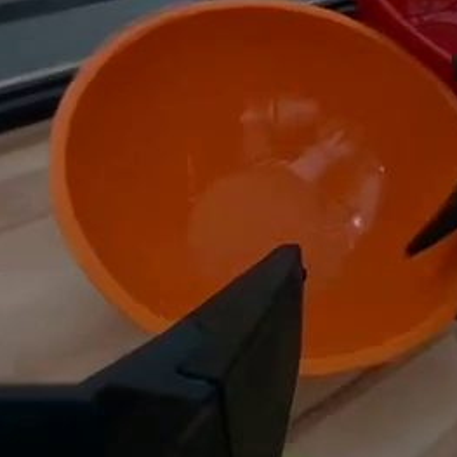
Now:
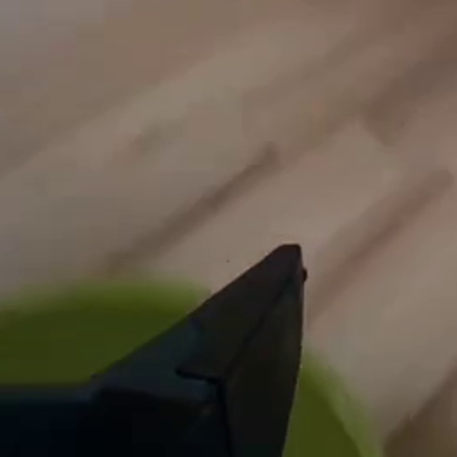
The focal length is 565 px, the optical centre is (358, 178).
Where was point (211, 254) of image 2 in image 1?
[322, 451]
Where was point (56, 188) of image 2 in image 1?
hidden
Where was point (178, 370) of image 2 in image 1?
on the gripper
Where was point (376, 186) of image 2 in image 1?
out of view
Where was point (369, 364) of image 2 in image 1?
out of view
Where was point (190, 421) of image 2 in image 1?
on the gripper
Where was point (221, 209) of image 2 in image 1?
[332, 410]
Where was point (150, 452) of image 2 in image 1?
on the gripper
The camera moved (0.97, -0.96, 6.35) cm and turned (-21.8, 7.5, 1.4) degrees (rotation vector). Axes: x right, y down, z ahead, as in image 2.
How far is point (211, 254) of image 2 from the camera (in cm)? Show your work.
In image 1: (322, 451)
Lens distortion: small
Corrected for the turn = (322, 451) rotated by (21.8, -7.5, -1.4) degrees = (257, 221)
Disparity in x = 257 − 211 = 46 px
Pixels from centre = 257 − 358 = -101 px
Depth = (focal length × move right − pixels from centre × move ahead) ÷ disparity = (565 × 0.97 − (-101) × 6.35) ÷ 46 = (548.05 − (-641.35)) ÷ 46 = 1189.4 ÷ 46 = 25.9 cm
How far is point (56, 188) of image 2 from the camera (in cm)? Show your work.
In image 1: hidden, so can't triangulate
Depth ≈ 24.4 cm
